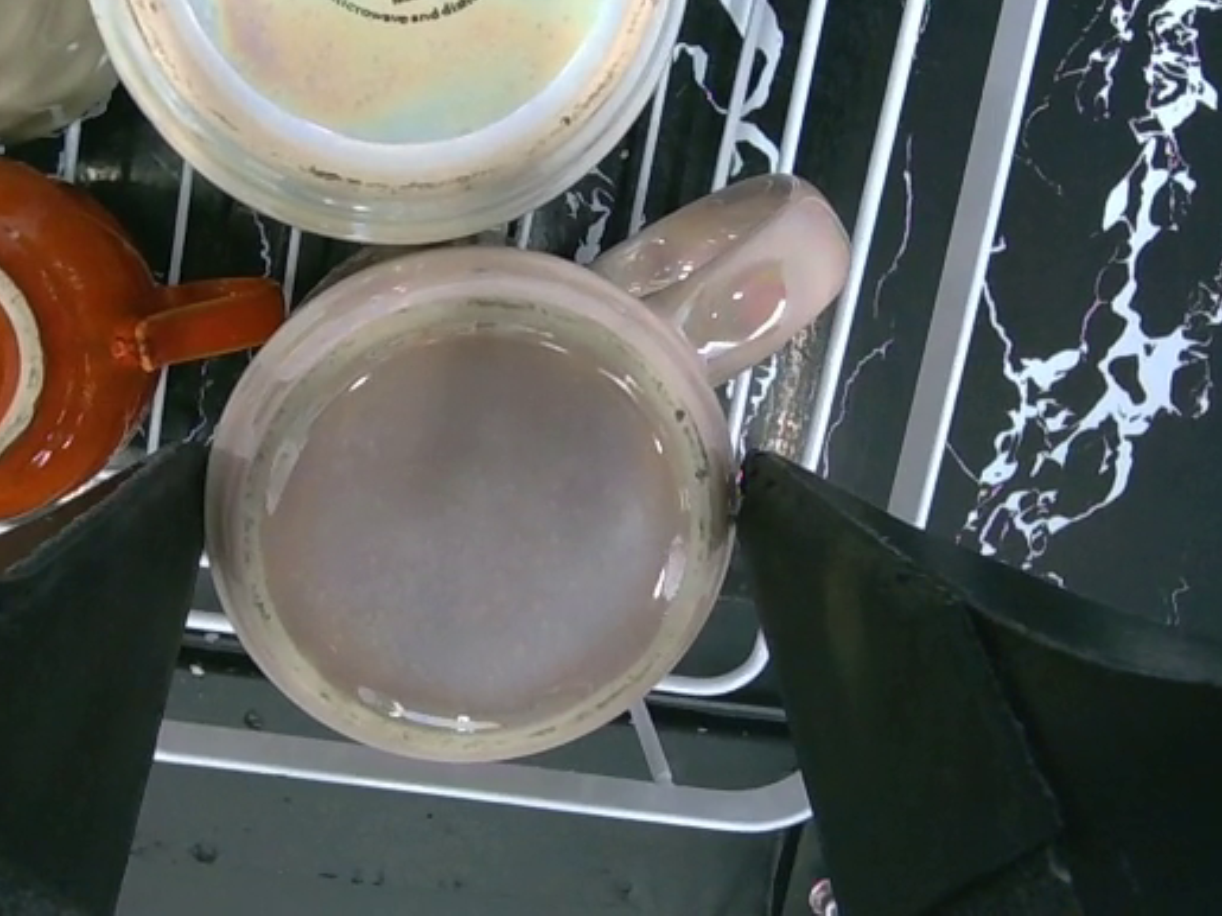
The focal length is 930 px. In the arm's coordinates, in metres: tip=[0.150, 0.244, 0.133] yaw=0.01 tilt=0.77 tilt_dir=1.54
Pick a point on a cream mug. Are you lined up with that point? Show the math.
Cream mug: at (473, 478)
Spot straight below the gripper: (468, 477)
Offset right in the image ≈ 0.000 m
Offset up in the image ≈ 0.003 m
Image right, in the arm's axes = (cos(yaw), sin(yaw)) = (cos(0.01), sin(0.01)) = (1.000, 0.010)
Image up, in the arm's axes = (-sin(yaw), cos(yaw)) = (-0.010, 1.000)
Move = offset right * image right + offset up * image up = 0.000 * (1.000, 0.010) + 0.003 * (-0.010, 1.000) = (0.000, 0.003) m
Target = tip + move = (0.150, 0.244) + (0.000, 0.003) = (0.150, 0.247) m
Length of the move = sqrt(0.000^2 + 0.003^2) = 0.003 m
Lined up (within 0.02 m)? 0.003 < 0.02, so yes
